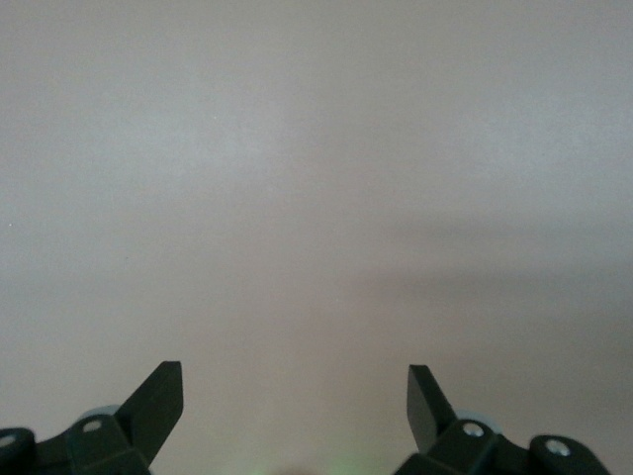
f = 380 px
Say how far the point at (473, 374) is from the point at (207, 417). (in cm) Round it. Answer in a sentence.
They're about 47 cm apart.
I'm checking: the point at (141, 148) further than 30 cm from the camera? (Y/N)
Y
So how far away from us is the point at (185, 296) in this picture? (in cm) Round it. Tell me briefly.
64 cm.
